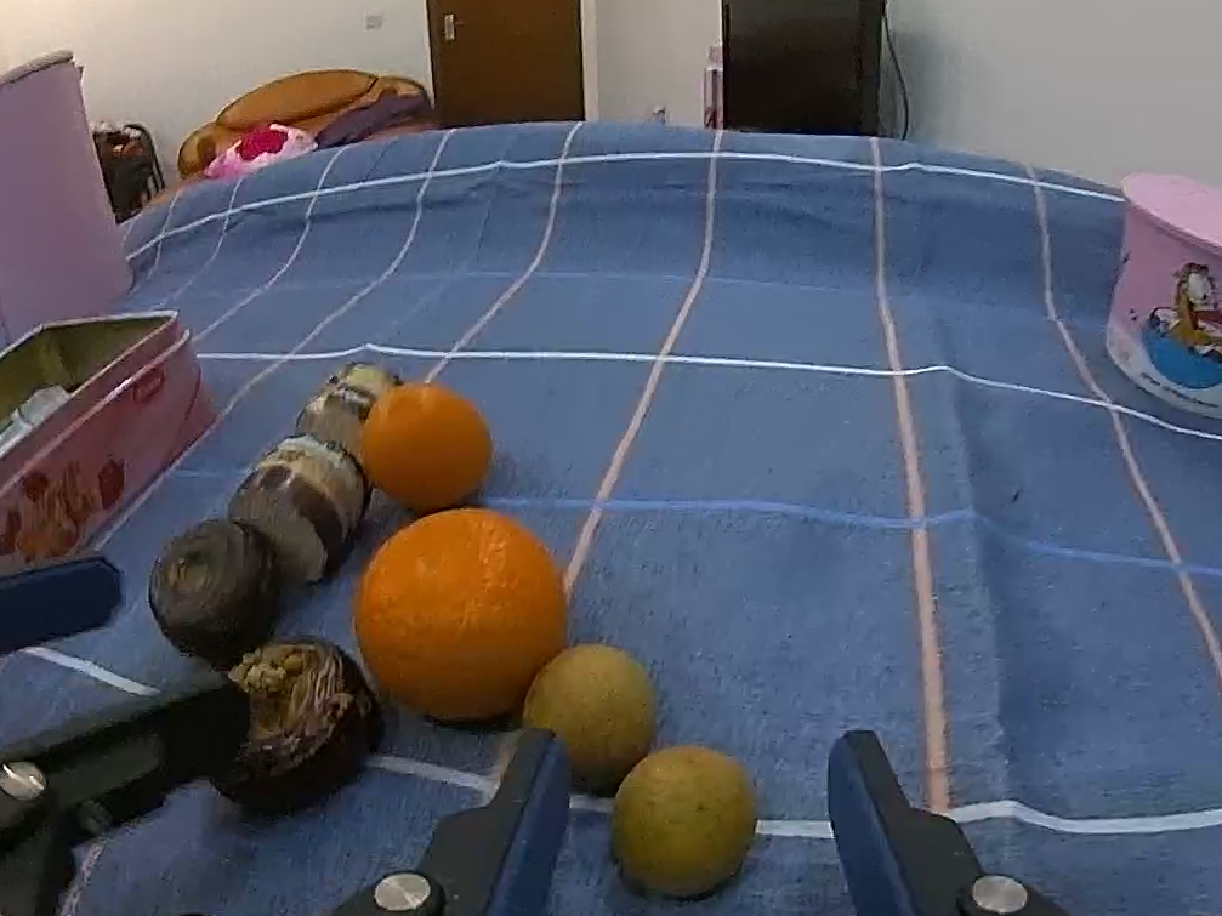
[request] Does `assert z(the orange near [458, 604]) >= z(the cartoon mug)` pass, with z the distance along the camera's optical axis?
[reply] no
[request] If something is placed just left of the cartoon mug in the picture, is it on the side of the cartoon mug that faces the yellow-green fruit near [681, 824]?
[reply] yes
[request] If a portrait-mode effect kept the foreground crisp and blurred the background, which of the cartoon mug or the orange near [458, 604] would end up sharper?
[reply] the orange
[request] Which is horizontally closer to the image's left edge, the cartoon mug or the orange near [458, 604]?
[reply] the orange
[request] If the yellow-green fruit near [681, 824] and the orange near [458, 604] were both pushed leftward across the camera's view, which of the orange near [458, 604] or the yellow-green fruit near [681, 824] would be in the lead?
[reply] the orange
